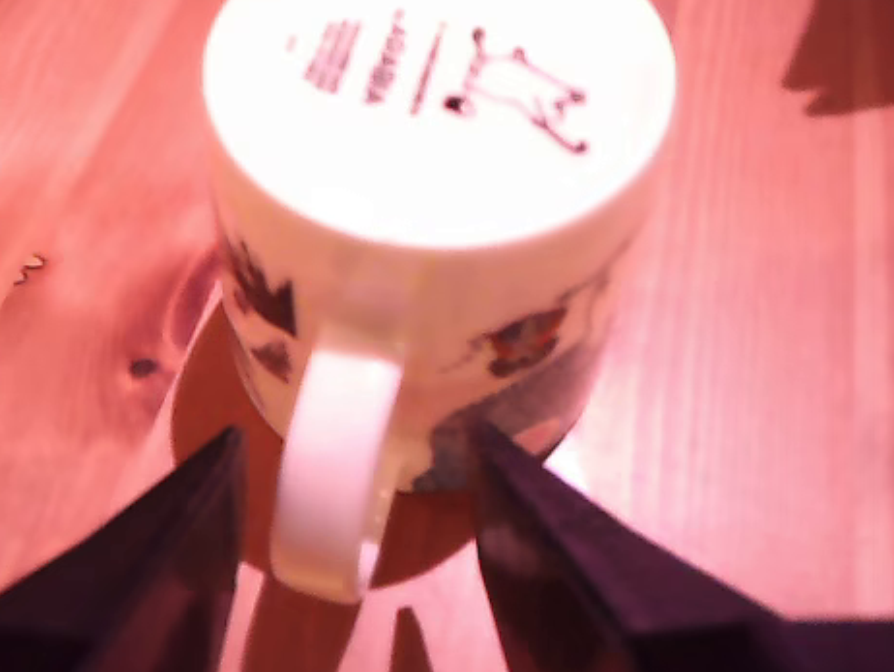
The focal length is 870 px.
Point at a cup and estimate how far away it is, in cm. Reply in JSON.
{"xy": [438, 84], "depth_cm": 13.7}
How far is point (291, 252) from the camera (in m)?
0.130
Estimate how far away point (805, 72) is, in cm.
24.1
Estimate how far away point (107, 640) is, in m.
0.079
